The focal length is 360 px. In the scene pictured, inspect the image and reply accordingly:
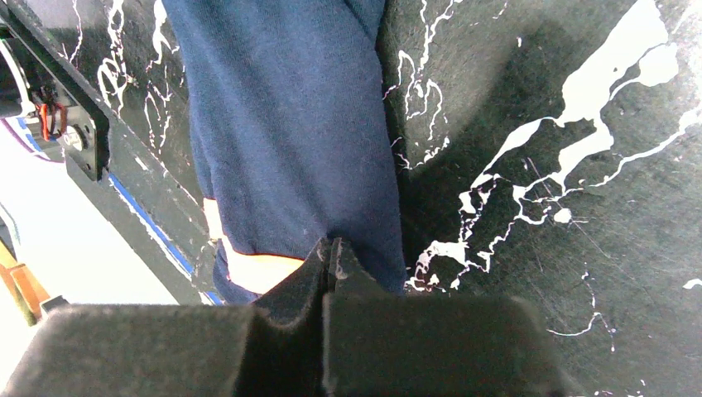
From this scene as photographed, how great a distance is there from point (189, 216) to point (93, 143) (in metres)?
0.10

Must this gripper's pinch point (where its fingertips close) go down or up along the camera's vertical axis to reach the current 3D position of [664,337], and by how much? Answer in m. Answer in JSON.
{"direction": "down", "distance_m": 0.022}

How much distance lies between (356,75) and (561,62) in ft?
0.19

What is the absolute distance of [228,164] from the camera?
0.15 m

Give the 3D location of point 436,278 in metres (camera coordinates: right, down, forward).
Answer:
(0.033, 0.030, 0.141)

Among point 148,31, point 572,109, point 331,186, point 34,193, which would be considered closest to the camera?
point 572,109

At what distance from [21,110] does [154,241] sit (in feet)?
0.47

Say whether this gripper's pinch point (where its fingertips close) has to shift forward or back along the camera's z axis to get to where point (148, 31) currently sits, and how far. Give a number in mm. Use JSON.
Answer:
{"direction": "forward", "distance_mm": 31}

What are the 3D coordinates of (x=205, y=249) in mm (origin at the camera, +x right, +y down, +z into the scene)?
(-98, 32, 240)

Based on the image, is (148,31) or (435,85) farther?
(148,31)

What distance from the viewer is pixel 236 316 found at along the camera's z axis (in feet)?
0.11

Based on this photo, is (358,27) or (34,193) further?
(34,193)

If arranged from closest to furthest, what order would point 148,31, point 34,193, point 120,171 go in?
point 148,31 → point 120,171 → point 34,193

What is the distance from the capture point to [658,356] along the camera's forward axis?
0.11 m

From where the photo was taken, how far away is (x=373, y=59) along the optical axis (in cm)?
11.6

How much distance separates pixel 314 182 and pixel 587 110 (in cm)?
9.0

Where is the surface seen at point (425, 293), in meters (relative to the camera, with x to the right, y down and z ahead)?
(0.030, 0.037, 0.147)

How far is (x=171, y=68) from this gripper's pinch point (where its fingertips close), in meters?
0.12

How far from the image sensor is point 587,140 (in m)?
0.10

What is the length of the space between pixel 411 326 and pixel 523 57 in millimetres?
91

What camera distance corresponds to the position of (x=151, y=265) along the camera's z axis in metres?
0.30

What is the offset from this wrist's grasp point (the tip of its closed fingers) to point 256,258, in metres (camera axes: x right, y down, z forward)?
(-0.036, 0.008, 0.015)

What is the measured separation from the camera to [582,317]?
115 millimetres

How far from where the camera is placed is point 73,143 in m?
0.28

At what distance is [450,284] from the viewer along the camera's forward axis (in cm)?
13.8

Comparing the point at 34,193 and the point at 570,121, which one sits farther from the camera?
the point at 34,193
